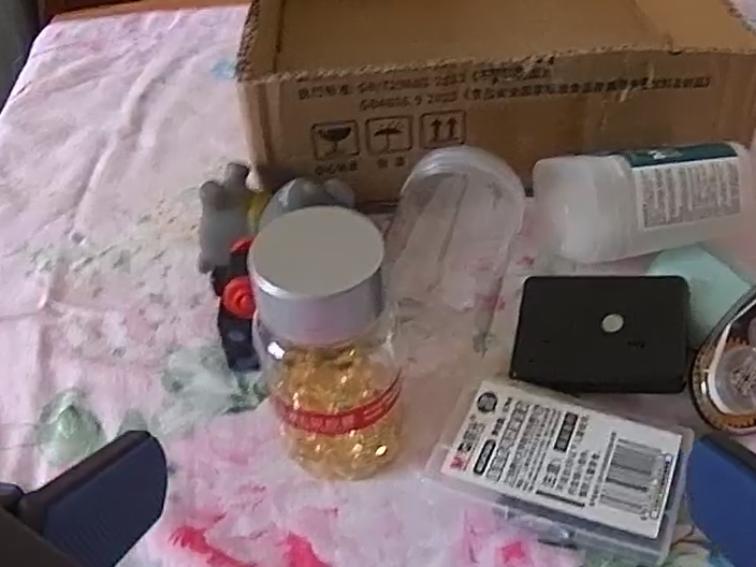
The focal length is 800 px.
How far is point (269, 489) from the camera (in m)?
0.273
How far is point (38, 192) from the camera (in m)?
0.398
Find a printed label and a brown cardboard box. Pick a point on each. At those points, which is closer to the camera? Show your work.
Printed label: at (571, 461), depth ≈ 26.8 cm
Brown cardboard box: at (518, 30), depth ≈ 49.8 cm
Compare the depths: 26.8 < 49.8
Closer: printed label
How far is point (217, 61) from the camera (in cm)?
49.7
